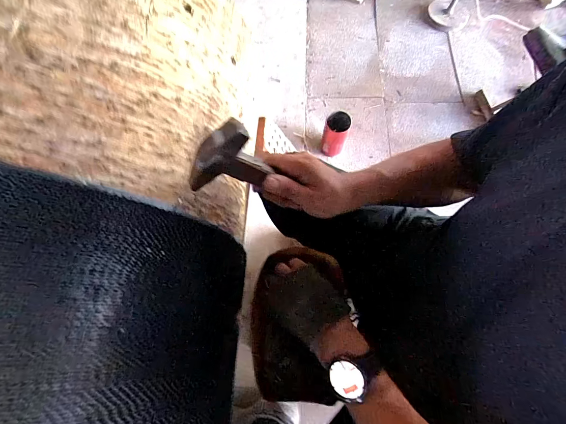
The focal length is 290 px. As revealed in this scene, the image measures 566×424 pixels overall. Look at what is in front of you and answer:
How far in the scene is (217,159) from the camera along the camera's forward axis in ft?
0.870

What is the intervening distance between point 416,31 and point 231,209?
1247 mm

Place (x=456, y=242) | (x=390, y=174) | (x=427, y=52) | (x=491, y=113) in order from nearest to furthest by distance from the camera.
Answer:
(x=390, y=174) < (x=456, y=242) < (x=491, y=113) < (x=427, y=52)

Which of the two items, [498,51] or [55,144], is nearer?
[55,144]

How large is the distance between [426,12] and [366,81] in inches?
18.44

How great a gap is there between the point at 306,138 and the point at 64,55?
823 millimetres

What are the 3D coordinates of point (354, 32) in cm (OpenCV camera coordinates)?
(30.1, -76.0, 121.6)

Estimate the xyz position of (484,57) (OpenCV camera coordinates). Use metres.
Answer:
(0.815, -0.624, 1.159)

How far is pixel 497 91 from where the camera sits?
1110 mm

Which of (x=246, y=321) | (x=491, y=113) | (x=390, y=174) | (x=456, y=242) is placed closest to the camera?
(x=390, y=174)

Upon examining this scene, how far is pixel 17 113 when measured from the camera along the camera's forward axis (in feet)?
0.828

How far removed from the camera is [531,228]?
39.4 cm

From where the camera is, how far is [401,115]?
108.0cm

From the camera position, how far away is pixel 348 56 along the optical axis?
117.7cm

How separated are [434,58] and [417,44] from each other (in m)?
0.096

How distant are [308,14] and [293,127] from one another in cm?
59.5

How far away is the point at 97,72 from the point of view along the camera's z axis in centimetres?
29.8

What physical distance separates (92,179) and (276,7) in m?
1.308

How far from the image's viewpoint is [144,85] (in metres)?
0.328

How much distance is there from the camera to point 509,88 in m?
1.108

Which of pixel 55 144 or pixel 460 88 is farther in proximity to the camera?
pixel 460 88

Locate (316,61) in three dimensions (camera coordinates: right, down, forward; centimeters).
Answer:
(13.9, -61.8, 117.9)

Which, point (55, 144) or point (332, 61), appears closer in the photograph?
point (55, 144)
